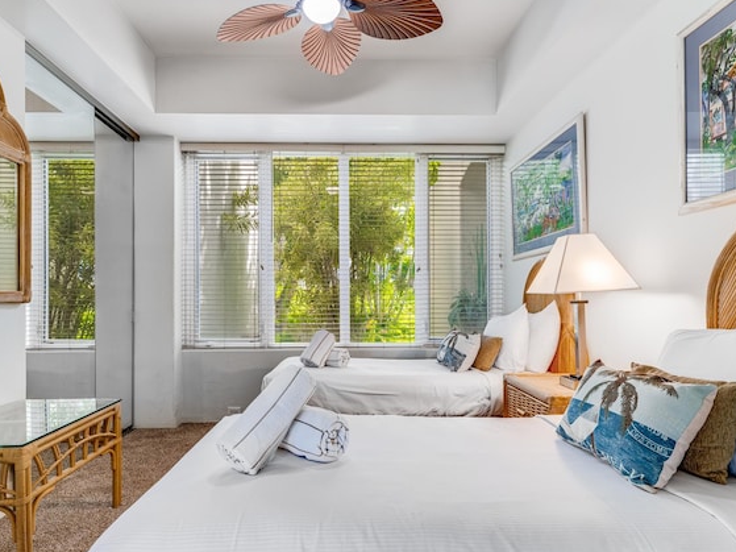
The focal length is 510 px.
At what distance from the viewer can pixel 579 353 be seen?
2817 mm

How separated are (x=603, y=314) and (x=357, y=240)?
232cm

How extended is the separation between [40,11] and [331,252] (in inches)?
110

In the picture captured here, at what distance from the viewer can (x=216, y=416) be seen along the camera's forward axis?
14.5 feet

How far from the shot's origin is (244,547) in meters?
1.15

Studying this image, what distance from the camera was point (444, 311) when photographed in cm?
471

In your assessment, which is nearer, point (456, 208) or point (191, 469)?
point (191, 469)

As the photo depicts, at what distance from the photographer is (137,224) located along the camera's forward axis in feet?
14.0

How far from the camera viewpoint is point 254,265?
4.60m

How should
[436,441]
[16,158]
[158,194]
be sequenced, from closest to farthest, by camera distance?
[436,441]
[16,158]
[158,194]

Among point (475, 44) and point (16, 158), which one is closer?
point (16, 158)

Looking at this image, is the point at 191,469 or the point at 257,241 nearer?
the point at 191,469

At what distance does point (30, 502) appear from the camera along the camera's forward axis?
1722 mm

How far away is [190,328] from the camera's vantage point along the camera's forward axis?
14.9 feet

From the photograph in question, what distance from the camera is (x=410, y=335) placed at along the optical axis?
4.69 m

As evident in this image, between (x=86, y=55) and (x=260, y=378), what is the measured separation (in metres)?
2.78

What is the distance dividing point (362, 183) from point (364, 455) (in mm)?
3321

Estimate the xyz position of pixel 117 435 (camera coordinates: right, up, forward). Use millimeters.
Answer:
(-1253, -798, 2517)

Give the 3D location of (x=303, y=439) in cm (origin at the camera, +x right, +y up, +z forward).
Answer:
(-21, -52, 161)

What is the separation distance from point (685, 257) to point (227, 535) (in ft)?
6.77

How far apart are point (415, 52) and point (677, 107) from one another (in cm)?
198

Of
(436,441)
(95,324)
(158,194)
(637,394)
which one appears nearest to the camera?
(637,394)

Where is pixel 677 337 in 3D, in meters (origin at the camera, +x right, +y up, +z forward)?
(1.14, -0.23, 1.92)
